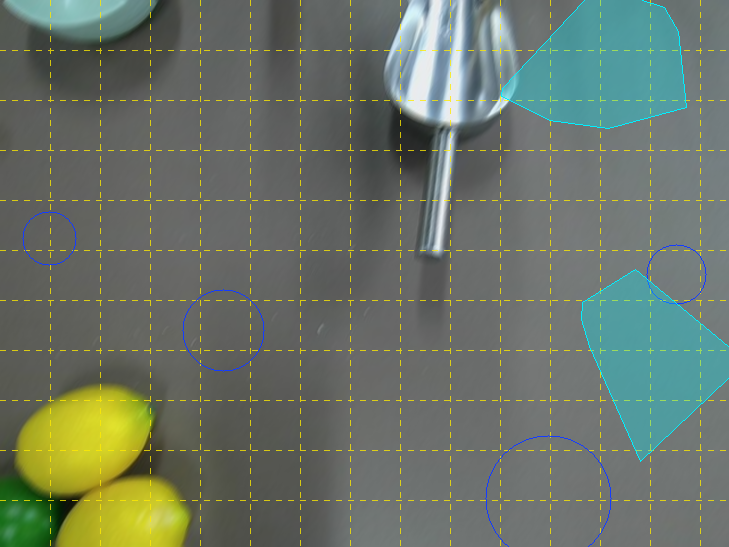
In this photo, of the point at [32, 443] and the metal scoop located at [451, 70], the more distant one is the metal scoop located at [451, 70].
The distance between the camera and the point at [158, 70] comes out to 44.2 cm.
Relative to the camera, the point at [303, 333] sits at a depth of 39.9 cm.
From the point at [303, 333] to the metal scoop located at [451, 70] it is 23.4 cm.
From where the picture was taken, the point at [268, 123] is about 42.9 cm away.
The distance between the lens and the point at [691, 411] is 37.4 cm.
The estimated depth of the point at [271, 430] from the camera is 38.8 cm.
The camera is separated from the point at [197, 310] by 40.6 cm.
